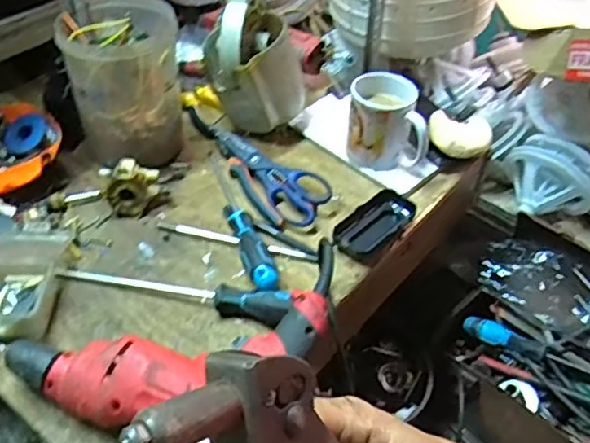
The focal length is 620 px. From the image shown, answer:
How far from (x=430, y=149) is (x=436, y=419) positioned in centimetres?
40.4

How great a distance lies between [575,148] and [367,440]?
0.756m

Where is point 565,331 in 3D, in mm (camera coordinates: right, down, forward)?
(384, 156, 876)

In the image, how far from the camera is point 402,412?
80.0cm

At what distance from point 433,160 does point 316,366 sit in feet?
1.091

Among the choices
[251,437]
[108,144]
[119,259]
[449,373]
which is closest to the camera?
[251,437]

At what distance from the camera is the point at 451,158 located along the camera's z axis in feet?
2.647

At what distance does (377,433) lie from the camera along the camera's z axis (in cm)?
30.4

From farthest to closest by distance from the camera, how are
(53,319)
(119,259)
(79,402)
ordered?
(119,259), (53,319), (79,402)

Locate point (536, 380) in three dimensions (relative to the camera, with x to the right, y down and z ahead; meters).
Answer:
(0.339, 0.224, 0.865)

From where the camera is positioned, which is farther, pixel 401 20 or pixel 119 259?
pixel 401 20

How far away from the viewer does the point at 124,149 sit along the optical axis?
0.779 metres

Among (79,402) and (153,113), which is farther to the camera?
(153,113)

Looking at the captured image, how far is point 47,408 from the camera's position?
0.558m

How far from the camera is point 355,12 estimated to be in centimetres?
98.4

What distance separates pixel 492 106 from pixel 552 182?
0.176 m

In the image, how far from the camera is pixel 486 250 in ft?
2.999

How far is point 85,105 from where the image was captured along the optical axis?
0.740m

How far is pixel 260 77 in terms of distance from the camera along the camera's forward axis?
2.509 ft

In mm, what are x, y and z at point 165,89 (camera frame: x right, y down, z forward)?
(-157, -159, 744)

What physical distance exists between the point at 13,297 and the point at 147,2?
389 millimetres

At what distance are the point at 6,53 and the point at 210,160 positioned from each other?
342 mm

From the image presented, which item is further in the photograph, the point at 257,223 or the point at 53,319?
the point at 257,223
